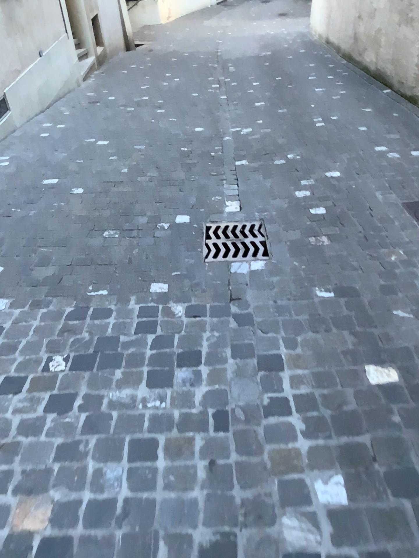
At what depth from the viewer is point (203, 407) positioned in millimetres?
1619

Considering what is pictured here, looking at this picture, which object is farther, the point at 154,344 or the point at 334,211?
the point at 334,211

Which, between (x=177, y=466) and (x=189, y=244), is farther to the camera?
(x=189, y=244)

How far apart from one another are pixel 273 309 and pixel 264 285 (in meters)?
0.20

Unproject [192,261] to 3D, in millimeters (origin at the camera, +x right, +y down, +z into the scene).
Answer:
(-90, -63, 2525)

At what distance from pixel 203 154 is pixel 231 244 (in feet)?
5.74

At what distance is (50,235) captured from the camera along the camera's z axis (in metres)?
2.88

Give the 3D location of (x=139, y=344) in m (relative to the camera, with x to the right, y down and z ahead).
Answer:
(-0.29, 0.30, 1.94)

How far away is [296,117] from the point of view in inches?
196

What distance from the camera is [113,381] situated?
1.75 m

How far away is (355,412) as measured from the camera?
155cm

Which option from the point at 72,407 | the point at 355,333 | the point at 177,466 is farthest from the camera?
the point at 355,333

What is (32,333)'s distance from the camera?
2.03 metres

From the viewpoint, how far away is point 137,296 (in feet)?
7.38

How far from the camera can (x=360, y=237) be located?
261cm

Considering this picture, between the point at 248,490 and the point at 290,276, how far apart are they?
119 centimetres

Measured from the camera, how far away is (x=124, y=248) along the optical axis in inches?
106

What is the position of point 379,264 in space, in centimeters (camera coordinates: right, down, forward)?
(87, -5, 235)

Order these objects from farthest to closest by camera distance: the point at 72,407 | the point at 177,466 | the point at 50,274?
the point at 50,274 → the point at 72,407 → the point at 177,466

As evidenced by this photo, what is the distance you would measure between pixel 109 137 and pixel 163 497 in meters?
4.11

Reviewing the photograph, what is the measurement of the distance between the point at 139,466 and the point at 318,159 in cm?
305

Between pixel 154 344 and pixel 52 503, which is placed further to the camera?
pixel 154 344

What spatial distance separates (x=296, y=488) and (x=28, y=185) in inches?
124
